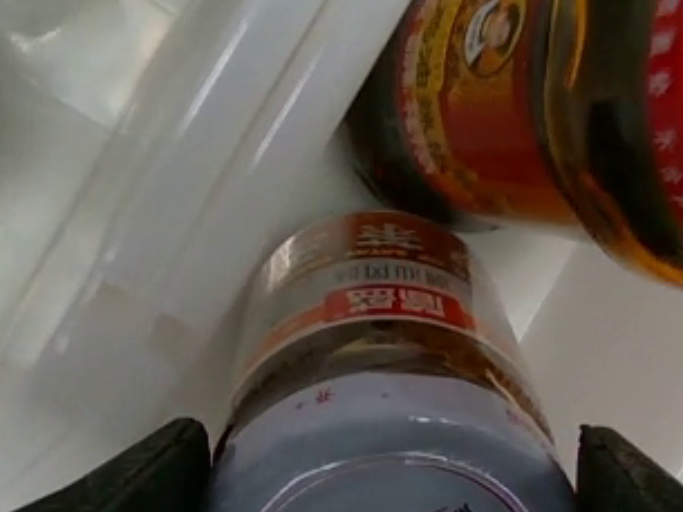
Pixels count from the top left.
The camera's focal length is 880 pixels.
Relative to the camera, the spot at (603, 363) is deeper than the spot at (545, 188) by 11 cm.
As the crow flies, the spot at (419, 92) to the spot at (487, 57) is 3 cm.
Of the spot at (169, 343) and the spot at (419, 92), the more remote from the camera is the spot at (419, 92).
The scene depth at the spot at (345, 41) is 14 cm.
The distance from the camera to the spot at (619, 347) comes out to 25 cm.
